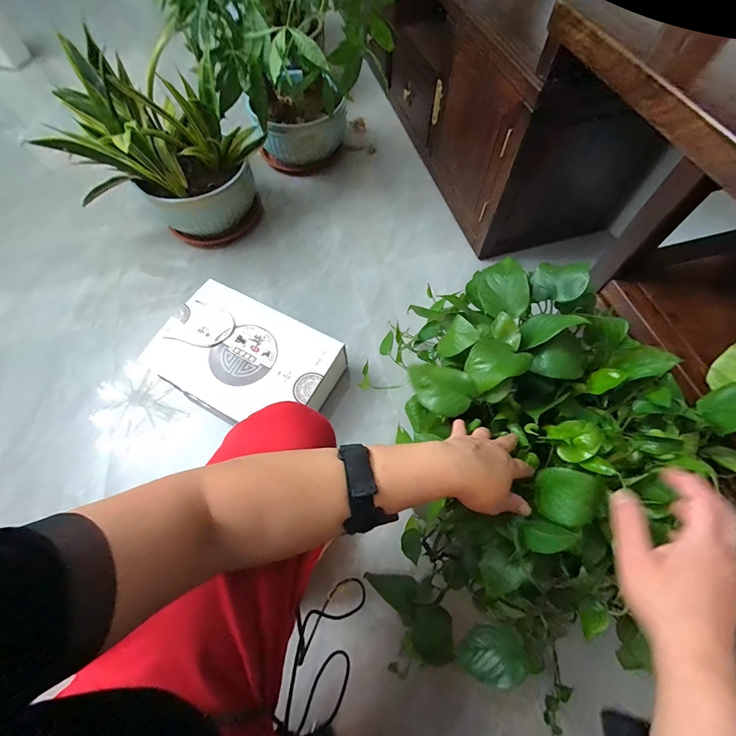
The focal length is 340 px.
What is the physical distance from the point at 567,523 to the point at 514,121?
769mm

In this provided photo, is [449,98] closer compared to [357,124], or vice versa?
[449,98]

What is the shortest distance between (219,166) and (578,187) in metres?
0.91

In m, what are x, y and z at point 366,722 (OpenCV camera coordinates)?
(-0.003, 0.580, 0.560)

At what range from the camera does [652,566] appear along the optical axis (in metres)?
0.27

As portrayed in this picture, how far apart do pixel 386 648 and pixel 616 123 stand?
1.12 metres

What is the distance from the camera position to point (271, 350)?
0.76 metres

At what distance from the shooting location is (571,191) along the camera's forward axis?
0.85 meters

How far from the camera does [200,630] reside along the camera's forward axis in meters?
0.32

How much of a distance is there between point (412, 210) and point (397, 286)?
0.31 metres

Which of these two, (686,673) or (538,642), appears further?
(538,642)

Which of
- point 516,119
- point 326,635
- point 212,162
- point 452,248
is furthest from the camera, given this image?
point 452,248

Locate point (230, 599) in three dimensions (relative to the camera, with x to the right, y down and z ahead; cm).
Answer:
(-13.1, 22.1, 32.6)

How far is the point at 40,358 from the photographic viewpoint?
0.97m

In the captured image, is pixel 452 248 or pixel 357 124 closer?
pixel 452 248

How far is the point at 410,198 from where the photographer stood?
44.12 inches

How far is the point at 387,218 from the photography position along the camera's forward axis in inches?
42.74

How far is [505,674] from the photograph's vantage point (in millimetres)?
393

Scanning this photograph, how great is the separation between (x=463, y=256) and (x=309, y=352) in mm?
607

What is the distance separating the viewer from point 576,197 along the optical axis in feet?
2.84

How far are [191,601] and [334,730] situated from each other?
1.479ft

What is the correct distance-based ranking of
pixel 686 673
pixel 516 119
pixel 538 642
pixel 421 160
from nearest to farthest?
pixel 686 673, pixel 538 642, pixel 516 119, pixel 421 160

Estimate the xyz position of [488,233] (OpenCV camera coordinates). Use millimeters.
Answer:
(325, -362, 921)
